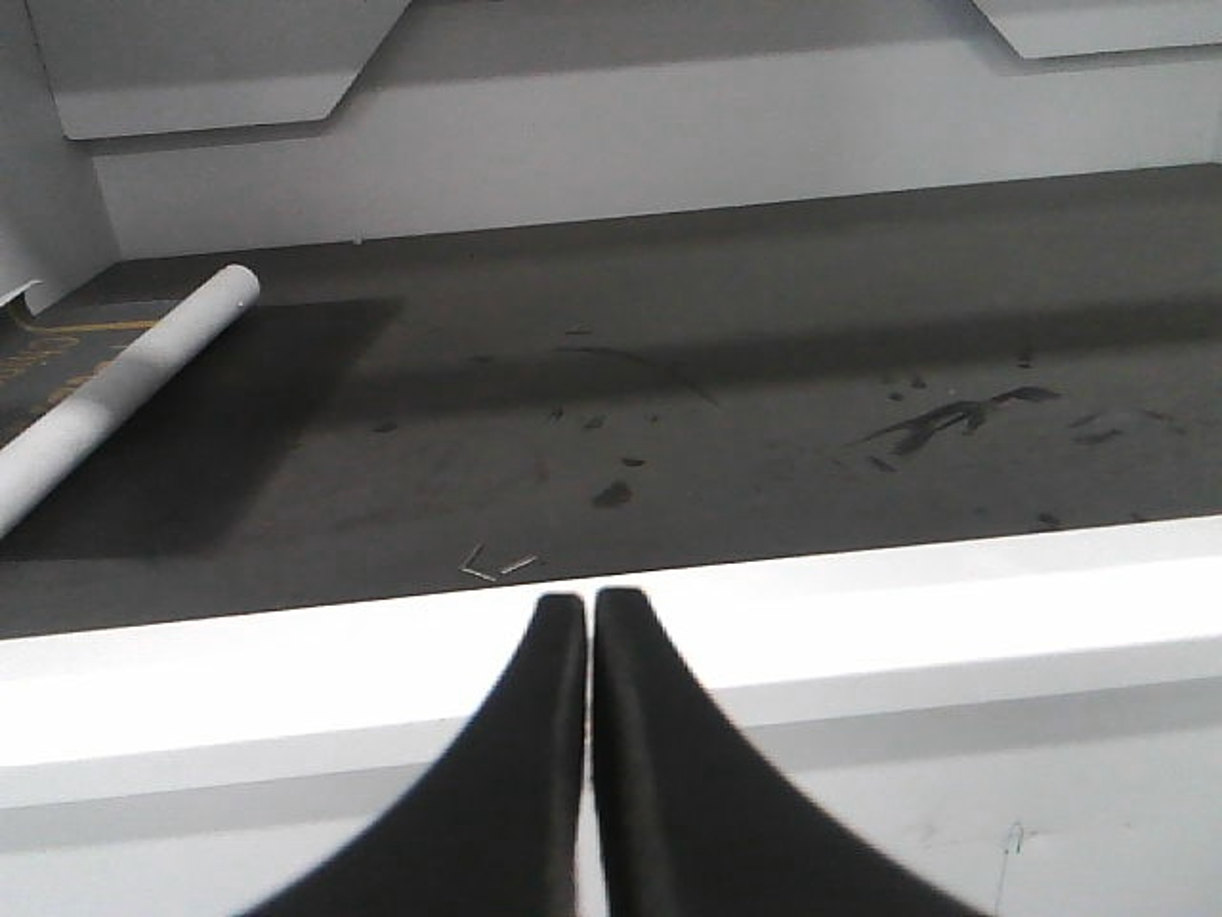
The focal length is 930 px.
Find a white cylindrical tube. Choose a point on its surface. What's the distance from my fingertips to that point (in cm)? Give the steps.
Where the fingertips would meet: at (592, 649), depth ≈ 12.0 cm
White cylindrical tube: at (73, 428), depth ≈ 52.0 cm
Forward = object depth - fingertip depth = 52.0 - 12.0 = 40.0 cm
Right of the fingertips ≈ -28.6 cm
Down from the fingertips ≈ -2.3 cm
Total distance = sqrt(forward^2 + right^2 + down^2) = sqrt(40.0^2 + (-28.6)^2 + (-2.3)^2) = 49.2 cm
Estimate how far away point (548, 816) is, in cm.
6.9
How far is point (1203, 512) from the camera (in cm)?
41.3
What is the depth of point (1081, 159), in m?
1.047
